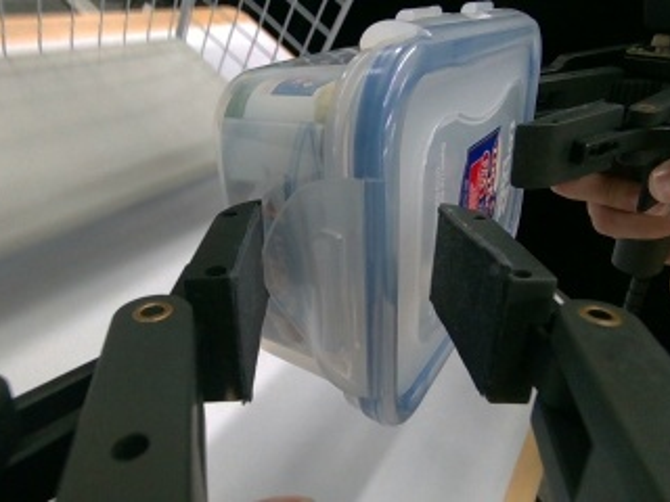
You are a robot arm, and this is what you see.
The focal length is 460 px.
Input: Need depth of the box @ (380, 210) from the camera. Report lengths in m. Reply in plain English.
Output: Close to 0.10 meters.
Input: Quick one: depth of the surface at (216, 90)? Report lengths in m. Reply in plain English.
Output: 0.42 meters or so.
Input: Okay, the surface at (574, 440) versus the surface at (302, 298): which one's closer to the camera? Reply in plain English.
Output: Closer: the surface at (574, 440)
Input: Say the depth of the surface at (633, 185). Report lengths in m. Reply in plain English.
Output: I'd estimate 0.21 meters.
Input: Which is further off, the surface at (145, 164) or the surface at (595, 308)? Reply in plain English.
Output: Farther: the surface at (145, 164)
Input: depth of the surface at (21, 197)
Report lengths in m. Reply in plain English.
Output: Maybe 0.27 meters.
